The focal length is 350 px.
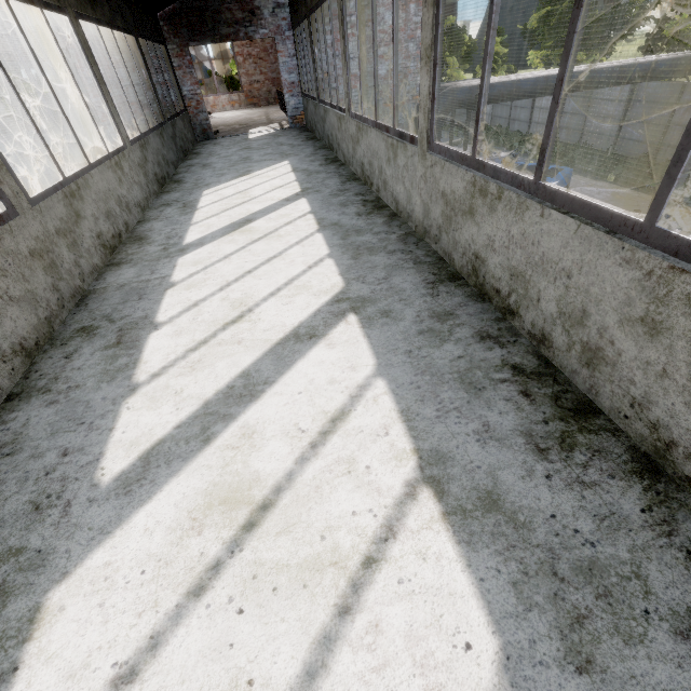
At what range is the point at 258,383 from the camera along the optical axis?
7.12 feet

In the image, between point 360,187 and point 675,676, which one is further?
point 360,187

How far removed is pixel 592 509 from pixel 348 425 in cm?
112

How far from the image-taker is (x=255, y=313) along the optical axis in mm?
2803

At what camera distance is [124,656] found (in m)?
1.19

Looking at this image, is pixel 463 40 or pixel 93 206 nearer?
pixel 93 206

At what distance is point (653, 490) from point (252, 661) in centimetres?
169

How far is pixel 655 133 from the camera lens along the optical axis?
63.6 feet

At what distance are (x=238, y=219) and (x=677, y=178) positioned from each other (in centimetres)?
444

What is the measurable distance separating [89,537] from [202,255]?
118 inches

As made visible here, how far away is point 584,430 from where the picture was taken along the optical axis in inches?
66.9

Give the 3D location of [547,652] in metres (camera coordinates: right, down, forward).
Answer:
(0.64, 0.98, 1.10)

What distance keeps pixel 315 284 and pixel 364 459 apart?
5.93 ft

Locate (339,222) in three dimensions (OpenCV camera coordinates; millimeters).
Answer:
(-72, -1488, 4195)

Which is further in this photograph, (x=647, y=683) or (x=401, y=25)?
(x=401, y=25)

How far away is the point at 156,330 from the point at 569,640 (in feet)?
9.72

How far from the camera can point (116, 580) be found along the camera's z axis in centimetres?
138

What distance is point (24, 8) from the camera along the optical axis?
843cm

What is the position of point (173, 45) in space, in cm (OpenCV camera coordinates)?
(-468, -814, 938)

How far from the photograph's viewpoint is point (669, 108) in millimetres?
18484

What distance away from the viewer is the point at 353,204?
4676 millimetres

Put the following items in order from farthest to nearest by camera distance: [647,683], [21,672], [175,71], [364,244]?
[175,71] > [364,244] > [21,672] > [647,683]

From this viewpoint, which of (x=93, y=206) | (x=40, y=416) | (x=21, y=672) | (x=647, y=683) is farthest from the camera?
(x=93, y=206)
